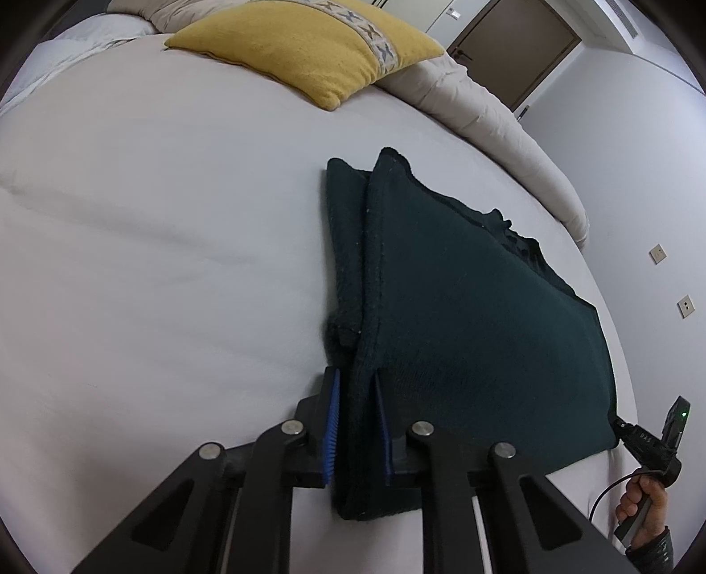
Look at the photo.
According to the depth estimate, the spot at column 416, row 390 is 0.121m from the camera.
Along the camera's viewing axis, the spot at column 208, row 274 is 0.111m out.
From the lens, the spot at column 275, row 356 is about 0.107m away.
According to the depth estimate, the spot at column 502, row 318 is 0.173m from the camera.
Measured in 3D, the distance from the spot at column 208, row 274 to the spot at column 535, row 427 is 0.221m.
